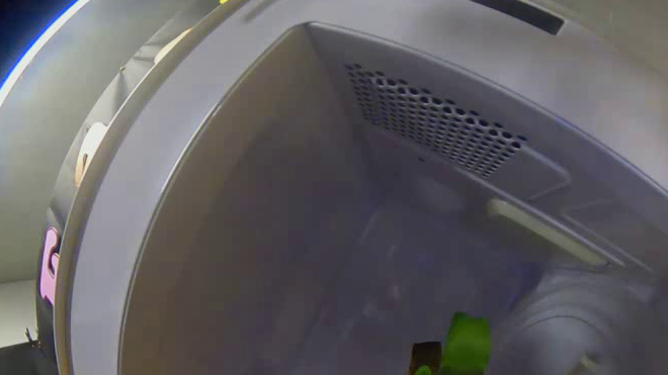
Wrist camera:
### What distance is the spot at pixel (450, 81) from the camera at?
roughly 3.6 in

### Report the depth value at the spot at pixel (370, 326).
roughly 10.3 in

### Please give distance of the spot at pixel (421, 31) from the spot at pixel (450, 81).
roughly 0.8 in

### Please tell me the depth of the spot at pixel (405, 49) as seen from the camera.
roughly 3.6 in

### How far away does the spot at pixel (421, 31) sit from the point where this was shot?
roughly 3.5 in

### For the log: distance between the spot at pixel (405, 49) and the spot at pixel (576, 120)?
roughly 2.2 in

### How much distance lies between the spot at pixel (566, 48) and the spot at pixel (528, 45), point to point?
roughly 0.5 in

